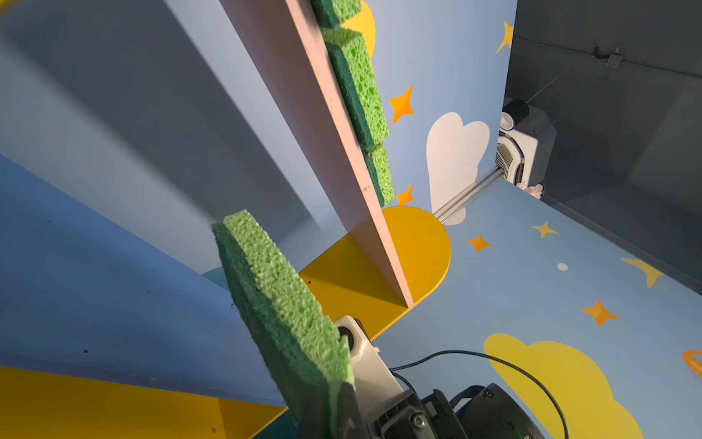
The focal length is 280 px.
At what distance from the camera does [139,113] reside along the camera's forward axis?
372 mm

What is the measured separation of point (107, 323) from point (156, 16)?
1.102 ft

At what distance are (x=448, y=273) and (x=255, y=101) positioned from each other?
2.247ft

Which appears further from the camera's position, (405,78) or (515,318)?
(515,318)

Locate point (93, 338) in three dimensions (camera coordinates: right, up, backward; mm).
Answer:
(-213, -91, -209)

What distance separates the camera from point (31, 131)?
1.054 feet

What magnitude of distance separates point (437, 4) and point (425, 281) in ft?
1.502

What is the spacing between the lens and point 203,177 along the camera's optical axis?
0.465 m

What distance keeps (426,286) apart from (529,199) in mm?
632

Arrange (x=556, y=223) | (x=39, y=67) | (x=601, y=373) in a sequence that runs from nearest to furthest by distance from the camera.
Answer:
1. (x=39, y=67)
2. (x=601, y=373)
3. (x=556, y=223)

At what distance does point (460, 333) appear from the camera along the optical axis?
764mm

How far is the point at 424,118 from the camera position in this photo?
0.685 meters

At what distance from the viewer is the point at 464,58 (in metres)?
0.645

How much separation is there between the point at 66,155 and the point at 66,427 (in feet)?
1.019

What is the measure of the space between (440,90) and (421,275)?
1.314 ft

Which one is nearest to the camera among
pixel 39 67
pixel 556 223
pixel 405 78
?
pixel 39 67

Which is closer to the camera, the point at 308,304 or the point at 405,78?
the point at 308,304

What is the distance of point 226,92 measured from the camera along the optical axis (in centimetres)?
42.0

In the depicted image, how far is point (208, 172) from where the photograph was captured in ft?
1.530

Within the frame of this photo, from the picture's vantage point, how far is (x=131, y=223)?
440mm

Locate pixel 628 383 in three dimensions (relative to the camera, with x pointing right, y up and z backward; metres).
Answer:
(0.589, -0.326, -0.634)

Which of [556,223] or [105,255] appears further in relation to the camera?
[556,223]

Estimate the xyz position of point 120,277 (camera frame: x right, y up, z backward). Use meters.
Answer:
(-0.247, -0.058, -0.277)
